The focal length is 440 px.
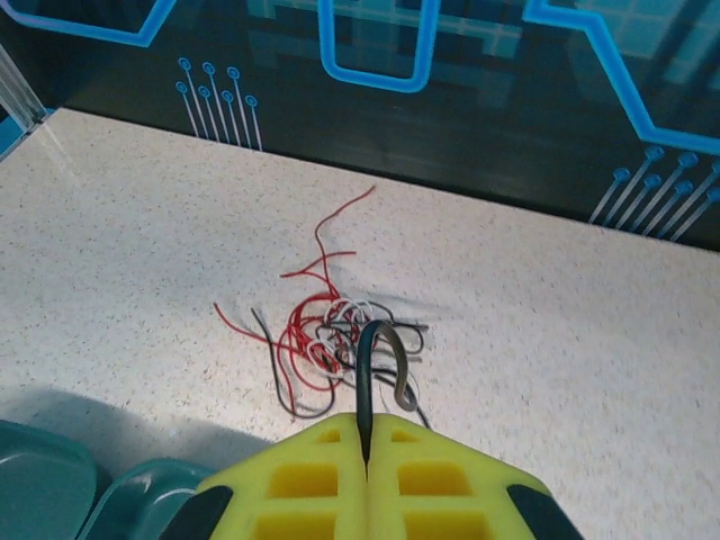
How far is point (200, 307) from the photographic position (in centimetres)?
53.6

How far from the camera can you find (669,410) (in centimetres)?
47.2

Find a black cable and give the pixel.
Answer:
(366, 365)

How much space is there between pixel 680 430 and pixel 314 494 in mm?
535

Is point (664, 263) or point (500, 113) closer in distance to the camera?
point (500, 113)

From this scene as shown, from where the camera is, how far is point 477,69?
1.614 feet

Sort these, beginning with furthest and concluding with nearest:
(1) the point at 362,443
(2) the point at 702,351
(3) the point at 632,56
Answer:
(2) the point at 702,351, (3) the point at 632,56, (1) the point at 362,443

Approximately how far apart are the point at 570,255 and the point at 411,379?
0.280 metres

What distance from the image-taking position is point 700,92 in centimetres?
44.5

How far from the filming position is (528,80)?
0.486m

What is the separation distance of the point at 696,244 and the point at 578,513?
409mm

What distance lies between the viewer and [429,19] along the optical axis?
0.465 metres

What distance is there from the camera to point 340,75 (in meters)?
0.548

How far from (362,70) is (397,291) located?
0.899 feet

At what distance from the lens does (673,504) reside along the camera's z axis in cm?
42.3

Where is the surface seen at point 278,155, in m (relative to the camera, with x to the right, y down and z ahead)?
(-0.129, -0.184, 0.681)

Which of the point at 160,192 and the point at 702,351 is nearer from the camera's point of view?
the point at 702,351

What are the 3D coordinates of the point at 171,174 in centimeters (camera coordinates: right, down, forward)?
(-28.4, -14.9, 65.6)
